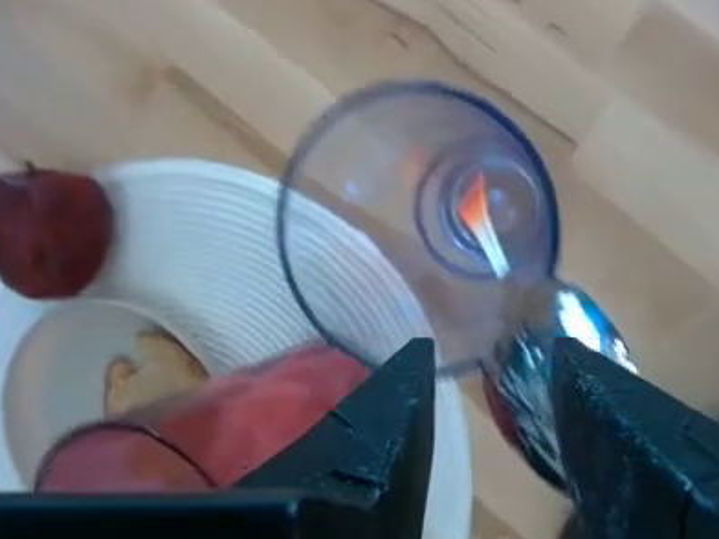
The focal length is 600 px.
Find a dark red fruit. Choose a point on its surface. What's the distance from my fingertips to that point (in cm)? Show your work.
Where the fingertips would meet: at (508, 372), depth: about 10.9 cm
Dark red fruit: at (46, 213), depth: about 33.1 cm
Ahead = object depth - fingertip depth = 33.1 - 10.9 = 22.2 cm
Right of the fingertips: about -23.6 cm
Down from the fingertips: about -5.0 cm
Total distance = sqrt(ahead^2 + right^2 + down^2) = sqrt(22.2^2 + (-23.6)^2 + (-5.0)^2) = 32.8 cm
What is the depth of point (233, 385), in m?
0.258
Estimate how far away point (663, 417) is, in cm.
7.3
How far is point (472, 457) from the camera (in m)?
0.339
